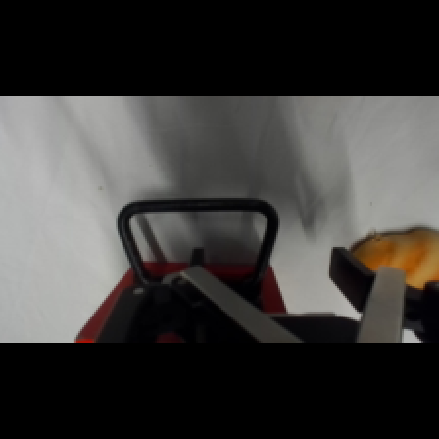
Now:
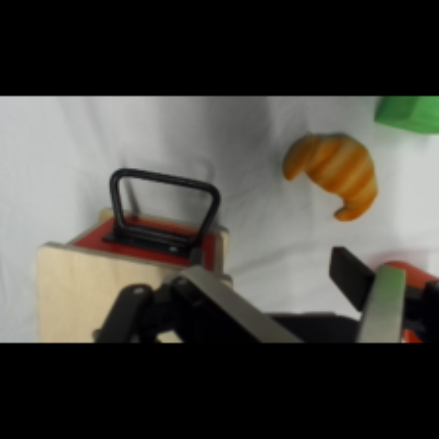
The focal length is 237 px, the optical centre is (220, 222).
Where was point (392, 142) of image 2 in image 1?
out of view
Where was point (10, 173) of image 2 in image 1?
[23, 316]
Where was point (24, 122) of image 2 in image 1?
[24, 267]
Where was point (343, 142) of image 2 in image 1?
[432, 243]
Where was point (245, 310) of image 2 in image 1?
on the gripper
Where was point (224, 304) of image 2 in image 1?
on the gripper
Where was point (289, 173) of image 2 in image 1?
hidden
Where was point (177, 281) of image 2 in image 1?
on the gripper
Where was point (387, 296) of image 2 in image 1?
on the gripper
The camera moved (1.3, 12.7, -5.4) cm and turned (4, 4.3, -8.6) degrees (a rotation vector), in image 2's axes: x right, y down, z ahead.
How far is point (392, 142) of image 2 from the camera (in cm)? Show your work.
In image 1: out of view, so can't triangulate
Estimated depth: about 24.6 cm
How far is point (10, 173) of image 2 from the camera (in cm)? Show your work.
In image 1: (23, 316)
Lens distortion: small
Without the rotation = (23, 316) rotated by (-4, -4.3, 8.6) degrees = (-30, 308)
Parallax in y = 308 - 173 = 135 px
Pixels from centre = 308 - 222 = 86 px
Depth = (focal length * move down - pixels from centre * move ahead) / parallax = (237 * 12.7 - 86 * (-5.4)) / 135 = (3009.9 - (-464.4)) / 135 = 3474.3 / 135 = 25.7 cm
